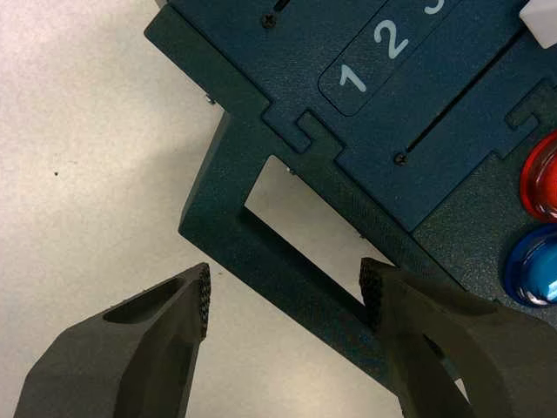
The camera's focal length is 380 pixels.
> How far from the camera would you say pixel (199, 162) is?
The depth is 7.3 inches.
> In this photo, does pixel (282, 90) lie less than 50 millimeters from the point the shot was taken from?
no
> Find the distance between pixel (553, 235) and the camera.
Around 5.2 inches.
